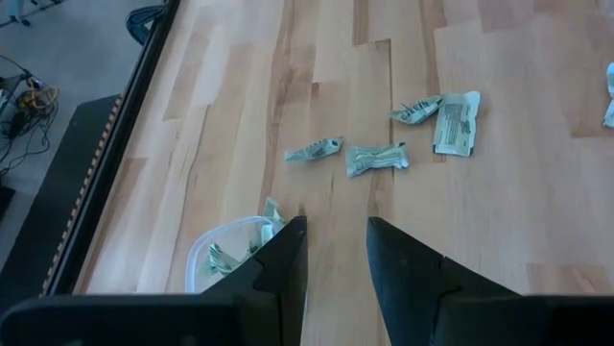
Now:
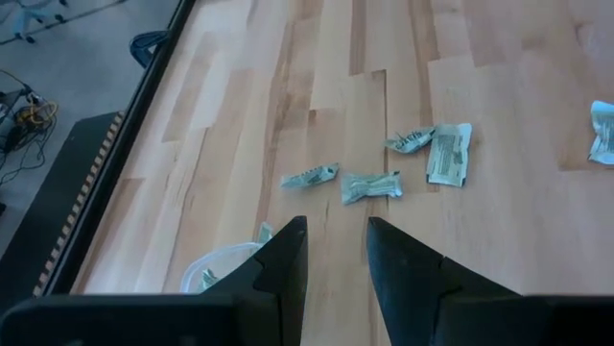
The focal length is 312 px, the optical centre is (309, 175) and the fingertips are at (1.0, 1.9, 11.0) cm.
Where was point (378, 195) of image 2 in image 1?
[384, 167]
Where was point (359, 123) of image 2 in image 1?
[363, 95]
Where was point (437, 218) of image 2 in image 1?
[444, 189]
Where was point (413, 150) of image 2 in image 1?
[420, 120]
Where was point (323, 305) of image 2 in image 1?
[330, 276]
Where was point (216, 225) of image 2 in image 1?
[221, 201]
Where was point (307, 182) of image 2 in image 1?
[311, 155]
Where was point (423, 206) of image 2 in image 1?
[429, 176]
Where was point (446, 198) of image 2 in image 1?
[453, 168]
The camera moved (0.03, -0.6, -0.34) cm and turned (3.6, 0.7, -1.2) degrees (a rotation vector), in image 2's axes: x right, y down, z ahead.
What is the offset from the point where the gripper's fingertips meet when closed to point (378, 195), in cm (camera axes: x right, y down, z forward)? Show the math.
Match in image 1: (384, 167)
Lens distortion: small
Corrected for the turn = (384, 167) rotated by (-3.6, -0.7, 1.2) degrees = (380, 188)
Shift in y = 188 - 195 = -7 px, too small to triangulate
Depth ~ 27.9 cm
Right of the camera = (x - centre x) * depth / focal length = (378 - 309) * 27.9 / 312 = 6.2 cm
Down from the camera = (y - centre y) * depth / focal length = (195 - 175) * 27.9 / 312 = 1.8 cm
From the fingertips = (right, down, depth) - fingertips = (6.2, 1.8, 27.9) - (1.0, 1.9, 11.0) = (5.2, -0.1, 16.9) cm
If I closed now, would that point be between the fingertips? no
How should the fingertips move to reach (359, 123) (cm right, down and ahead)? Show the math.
Match in image 1: (363, 95)
Lens distortion: small
Corrected for the turn = (363, 95) rotated by (-3.6, -0.7, 1.2) degrees = (360, 117)
Shift in y = 117 - 123 = -6 px, too small to triangulate
Depth ~ 32.4 cm
Right of the camera = (x - centre x) * depth / focal length = (359 - 309) * 32.4 / 312 = 5.2 cm
Down from the camera = (y - centre y) * depth / focal length = (123 - 175) * 32.4 / 312 = -5.4 cm
From the fingertips = (right, down, depth) - fingertips = (5.2, -5.4, 32.4) - (1.0, 1.9, 11.0) = (4.2, -7.3, 21.4) cm
If I closed now, would that point be between the fingertips? no
